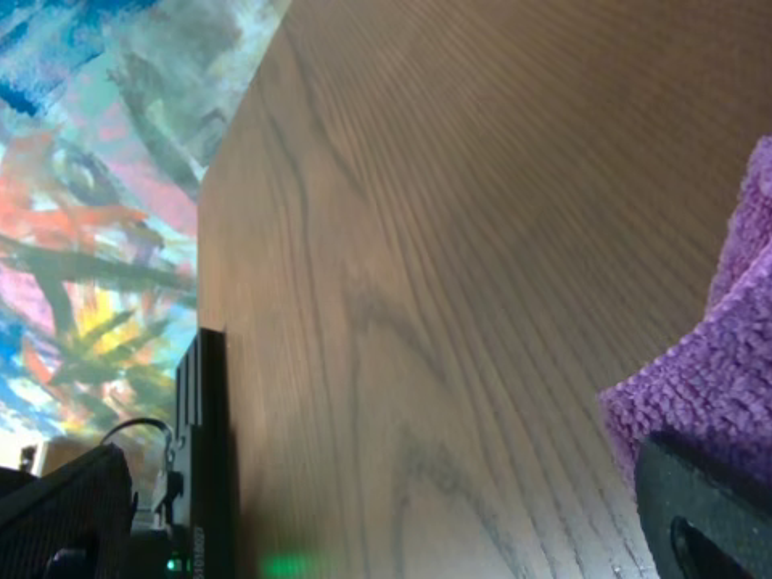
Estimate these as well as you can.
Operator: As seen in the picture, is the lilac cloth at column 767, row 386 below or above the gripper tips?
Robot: Above.
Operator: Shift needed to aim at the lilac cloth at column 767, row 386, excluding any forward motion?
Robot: Right: 69 mm, up: 18 mm.
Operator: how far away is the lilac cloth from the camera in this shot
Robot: Approx. 90 mm.
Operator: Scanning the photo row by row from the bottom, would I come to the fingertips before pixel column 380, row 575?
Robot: No.
